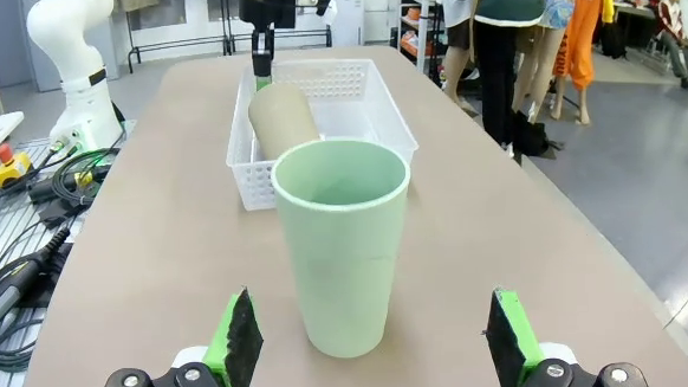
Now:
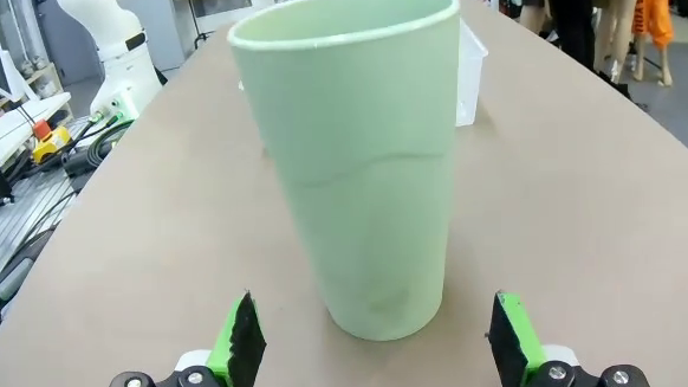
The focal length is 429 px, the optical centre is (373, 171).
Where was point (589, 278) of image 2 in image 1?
[481, 318]
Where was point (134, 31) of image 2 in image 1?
[96, 67]
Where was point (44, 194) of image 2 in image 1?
[9, 219]
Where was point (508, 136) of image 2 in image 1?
[429, 207]
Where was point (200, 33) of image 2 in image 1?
[134, 47]
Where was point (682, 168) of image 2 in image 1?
[562, 236]
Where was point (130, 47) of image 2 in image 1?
[93, 83]
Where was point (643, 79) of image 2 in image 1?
[560, 118]
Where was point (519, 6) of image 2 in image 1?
[445, 45]
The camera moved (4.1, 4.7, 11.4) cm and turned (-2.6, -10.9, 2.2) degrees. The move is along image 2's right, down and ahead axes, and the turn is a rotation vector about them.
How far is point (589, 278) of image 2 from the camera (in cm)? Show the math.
Same point in image 1: (481, 318)
Lens distortion: too large to triangulate
Depth ≈ 22.6 cm
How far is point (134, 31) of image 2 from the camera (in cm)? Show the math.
Same point in image 1: (96, 67)
Lens distortion: too large to triangulate
Depth ≈ 77.1 cm
